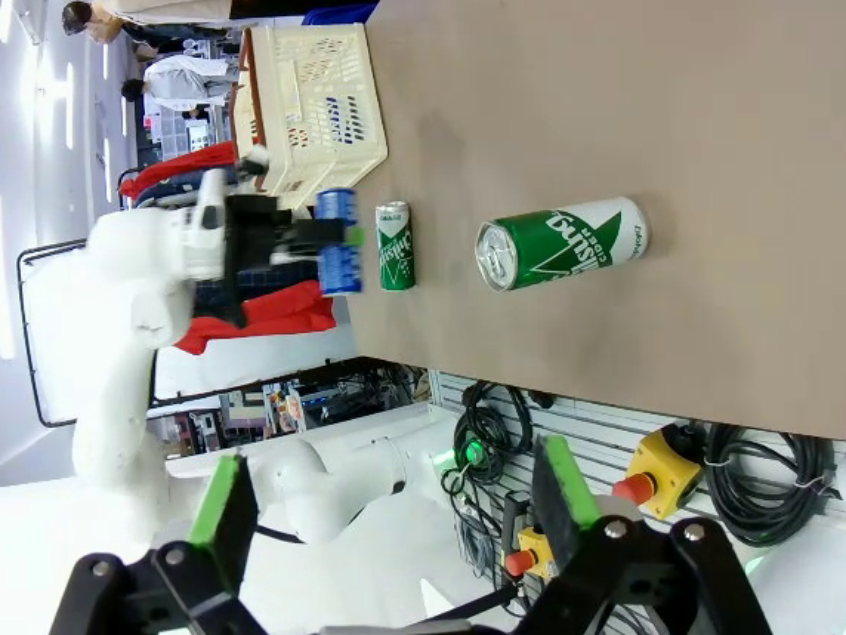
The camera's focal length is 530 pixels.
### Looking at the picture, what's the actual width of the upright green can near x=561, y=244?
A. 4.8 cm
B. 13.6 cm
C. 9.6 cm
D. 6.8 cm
A

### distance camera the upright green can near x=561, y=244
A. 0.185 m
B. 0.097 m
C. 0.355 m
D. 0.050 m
C

